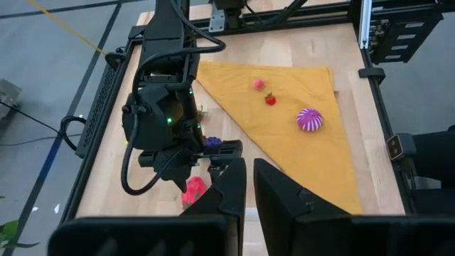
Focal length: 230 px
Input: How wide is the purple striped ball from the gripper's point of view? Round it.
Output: 5 centimetres
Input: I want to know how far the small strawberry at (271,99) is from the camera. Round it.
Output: 59 centimetres
